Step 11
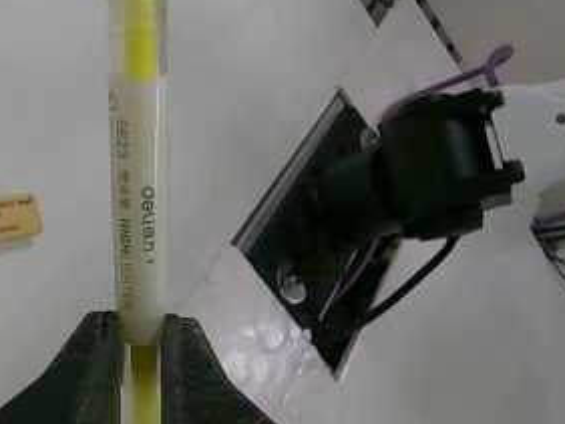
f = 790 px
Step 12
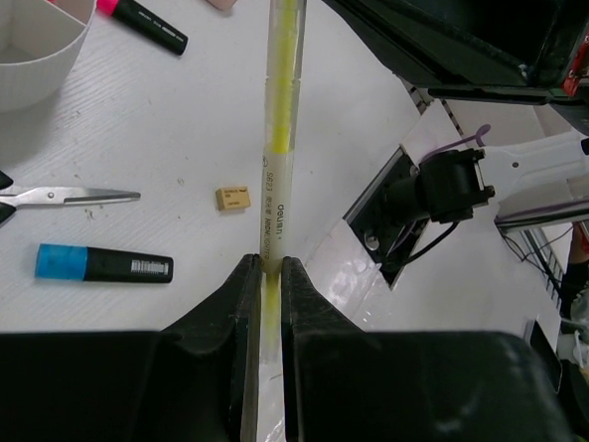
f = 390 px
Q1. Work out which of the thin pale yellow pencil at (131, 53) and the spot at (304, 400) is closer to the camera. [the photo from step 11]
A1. The thin pale yellow pencil at (131, 53)

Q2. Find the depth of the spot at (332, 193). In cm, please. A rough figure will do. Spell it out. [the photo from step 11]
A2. Fifty-seven centimetres

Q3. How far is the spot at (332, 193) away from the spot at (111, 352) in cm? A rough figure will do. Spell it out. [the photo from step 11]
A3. Forty-six centimetres

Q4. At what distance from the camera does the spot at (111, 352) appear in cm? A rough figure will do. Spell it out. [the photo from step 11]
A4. Twelve centimetres

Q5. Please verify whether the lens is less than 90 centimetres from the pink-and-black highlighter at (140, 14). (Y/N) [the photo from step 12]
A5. Y

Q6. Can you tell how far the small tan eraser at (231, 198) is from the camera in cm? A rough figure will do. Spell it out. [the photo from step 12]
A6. Forty centimetres

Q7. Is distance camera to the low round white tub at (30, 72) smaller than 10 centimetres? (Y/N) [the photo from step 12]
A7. N

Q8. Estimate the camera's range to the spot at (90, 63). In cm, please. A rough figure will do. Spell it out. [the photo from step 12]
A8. Thirty-five centimetres

